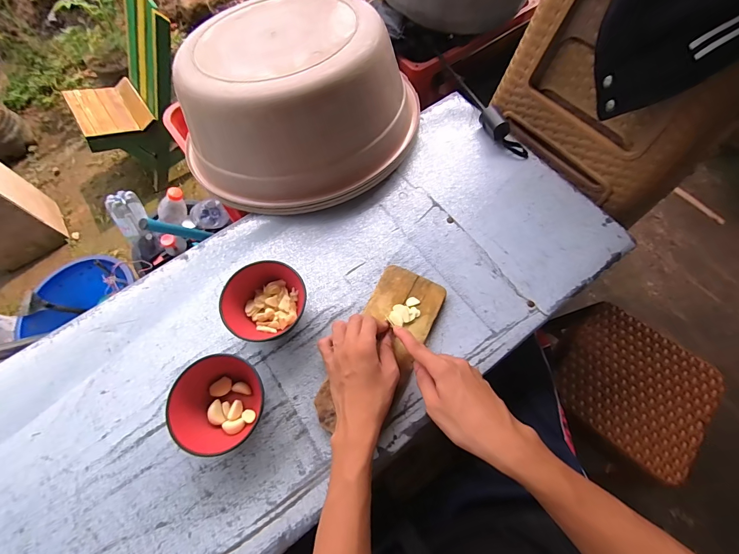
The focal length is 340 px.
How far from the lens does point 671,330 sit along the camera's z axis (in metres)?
1.301

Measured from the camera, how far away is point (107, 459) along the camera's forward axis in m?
0.423

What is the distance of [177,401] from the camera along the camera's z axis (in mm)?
402

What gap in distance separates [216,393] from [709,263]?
1788 mm

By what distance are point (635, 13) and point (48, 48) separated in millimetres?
2665

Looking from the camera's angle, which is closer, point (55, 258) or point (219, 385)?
point (219, 385)

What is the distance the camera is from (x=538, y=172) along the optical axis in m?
0.571

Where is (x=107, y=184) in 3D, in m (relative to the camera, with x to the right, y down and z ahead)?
(-1.225, -0.430, 1.610)

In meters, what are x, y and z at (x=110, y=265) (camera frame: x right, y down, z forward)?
(-0.596, -0.025, 0.794)

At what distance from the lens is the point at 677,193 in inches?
55.86

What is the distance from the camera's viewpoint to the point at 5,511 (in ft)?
1.329

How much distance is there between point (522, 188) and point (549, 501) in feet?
1.443

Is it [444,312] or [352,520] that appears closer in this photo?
[352,520]

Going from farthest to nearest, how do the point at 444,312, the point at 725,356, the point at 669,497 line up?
1. the point at 725,356
2. the point at 669,497
3. the point at 444,312

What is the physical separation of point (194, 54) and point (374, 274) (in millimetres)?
415

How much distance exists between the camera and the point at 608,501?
30.7 centimetres

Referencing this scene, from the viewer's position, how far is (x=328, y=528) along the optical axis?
33.1cm

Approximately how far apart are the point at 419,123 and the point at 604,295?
1135mm

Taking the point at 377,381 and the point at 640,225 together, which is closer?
the point at 377,381

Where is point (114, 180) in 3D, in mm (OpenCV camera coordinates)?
(-1190, -451, 1608)

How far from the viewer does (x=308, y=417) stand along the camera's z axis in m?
0.441

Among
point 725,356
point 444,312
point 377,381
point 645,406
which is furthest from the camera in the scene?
point 725,356

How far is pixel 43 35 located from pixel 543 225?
8.968 feet
